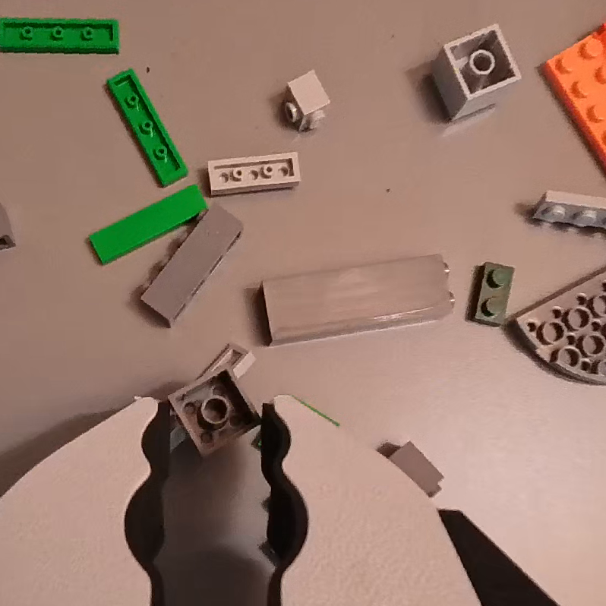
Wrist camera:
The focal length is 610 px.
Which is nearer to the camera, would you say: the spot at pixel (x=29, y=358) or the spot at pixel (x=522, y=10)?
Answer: The spot at pixel (x=29, y=358)
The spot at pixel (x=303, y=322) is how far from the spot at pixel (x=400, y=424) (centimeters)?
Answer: About 3.9 centimetres
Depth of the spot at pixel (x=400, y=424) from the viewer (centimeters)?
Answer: About 16.8 centimetres
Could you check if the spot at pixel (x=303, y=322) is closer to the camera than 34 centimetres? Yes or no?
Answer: Yes
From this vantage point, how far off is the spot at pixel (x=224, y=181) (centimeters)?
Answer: About 17.4 centimetres
